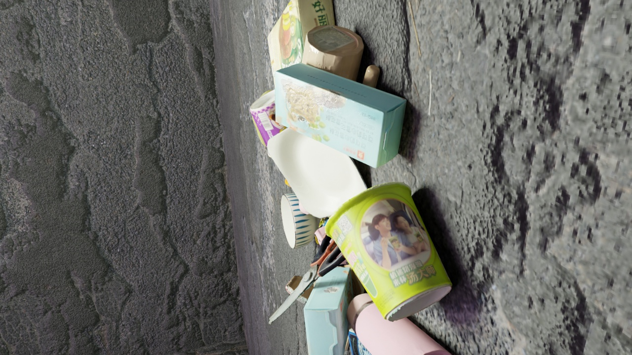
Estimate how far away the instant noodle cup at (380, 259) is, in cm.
50.2
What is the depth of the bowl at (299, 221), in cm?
95.1
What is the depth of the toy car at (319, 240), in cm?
75.9
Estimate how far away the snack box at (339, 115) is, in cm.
56.7
